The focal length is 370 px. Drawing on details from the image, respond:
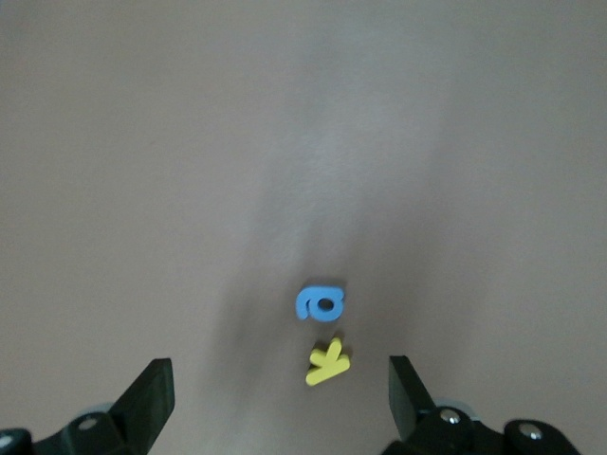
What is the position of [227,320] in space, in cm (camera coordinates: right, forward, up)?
(-5.8, 26.9, -6.8)

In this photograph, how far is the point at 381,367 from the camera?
26.2 centimetres

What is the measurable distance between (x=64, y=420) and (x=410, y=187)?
315 millimetres

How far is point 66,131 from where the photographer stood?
274 mm

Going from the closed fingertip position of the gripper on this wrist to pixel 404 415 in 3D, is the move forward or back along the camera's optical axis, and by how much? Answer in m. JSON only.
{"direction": "back", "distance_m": 0.040}

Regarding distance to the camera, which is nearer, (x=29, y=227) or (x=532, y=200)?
(x=532, y=200)

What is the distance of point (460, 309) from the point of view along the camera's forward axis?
257mm

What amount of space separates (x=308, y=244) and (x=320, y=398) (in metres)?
0.113

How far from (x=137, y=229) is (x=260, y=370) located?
5.43 inches

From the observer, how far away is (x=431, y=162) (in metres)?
0.255

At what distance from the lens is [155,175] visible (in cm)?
27.0

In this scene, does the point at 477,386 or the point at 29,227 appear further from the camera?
the point at 29,227

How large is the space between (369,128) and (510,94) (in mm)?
99

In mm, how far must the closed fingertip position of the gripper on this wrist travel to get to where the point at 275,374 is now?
115

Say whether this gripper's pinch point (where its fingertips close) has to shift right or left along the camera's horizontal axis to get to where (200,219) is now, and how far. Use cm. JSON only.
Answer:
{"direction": "left", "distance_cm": 6.6}

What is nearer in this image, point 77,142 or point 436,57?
point 436,57

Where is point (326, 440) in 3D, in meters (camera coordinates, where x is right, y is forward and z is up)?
(0.016, 0.267, -0.155)

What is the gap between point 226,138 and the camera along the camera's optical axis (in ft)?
0.869

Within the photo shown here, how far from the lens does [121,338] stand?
10.86 inches

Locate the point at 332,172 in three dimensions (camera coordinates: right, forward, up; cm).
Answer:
(1.9, 26.0, 4.0)

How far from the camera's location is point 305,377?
0.262 meters

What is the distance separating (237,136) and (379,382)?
0.204 metres

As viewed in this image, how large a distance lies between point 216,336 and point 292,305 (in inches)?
2.42

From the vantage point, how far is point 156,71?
0.876 feet

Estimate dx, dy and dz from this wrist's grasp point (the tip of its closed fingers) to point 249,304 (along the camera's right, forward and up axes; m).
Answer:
(-0.030, 0.104, 0.004)
